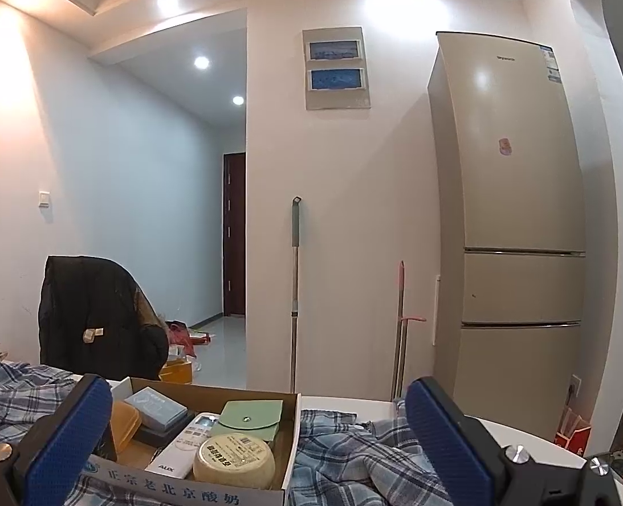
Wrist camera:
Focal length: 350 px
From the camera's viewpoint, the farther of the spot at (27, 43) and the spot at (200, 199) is the spot at (200, 199).
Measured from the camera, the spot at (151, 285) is 2.93 m away.
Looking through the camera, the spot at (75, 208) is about 1.98 m away.
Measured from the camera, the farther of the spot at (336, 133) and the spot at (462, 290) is the spot at (336, 133).
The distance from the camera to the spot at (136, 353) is 1.35 m.
